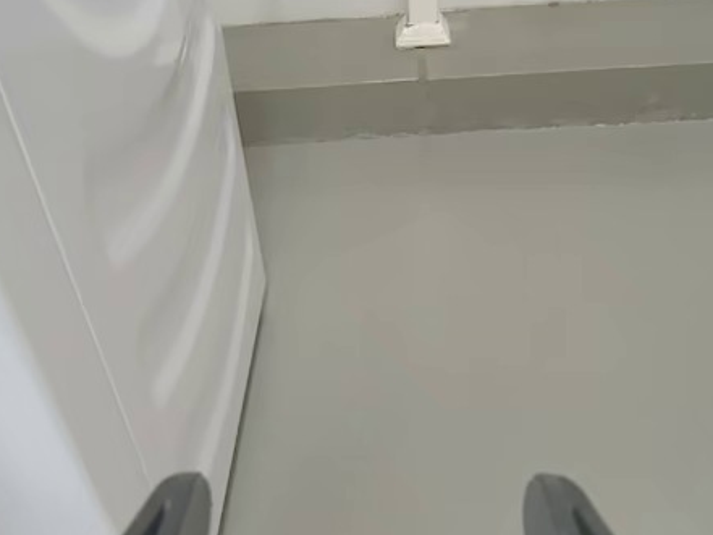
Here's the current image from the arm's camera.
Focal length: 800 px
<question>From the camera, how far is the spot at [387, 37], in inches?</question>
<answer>41.7 in.</answer>
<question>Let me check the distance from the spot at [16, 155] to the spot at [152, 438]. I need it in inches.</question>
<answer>6.8 in.</answer>
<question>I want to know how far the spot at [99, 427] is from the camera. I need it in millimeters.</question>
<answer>336 mm.</answer>
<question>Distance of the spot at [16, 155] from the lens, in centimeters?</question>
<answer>28.2 cm.</answer>
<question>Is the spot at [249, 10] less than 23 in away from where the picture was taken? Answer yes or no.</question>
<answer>No.</answer>
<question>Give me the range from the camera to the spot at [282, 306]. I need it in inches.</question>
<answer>29.2 in.</answer>
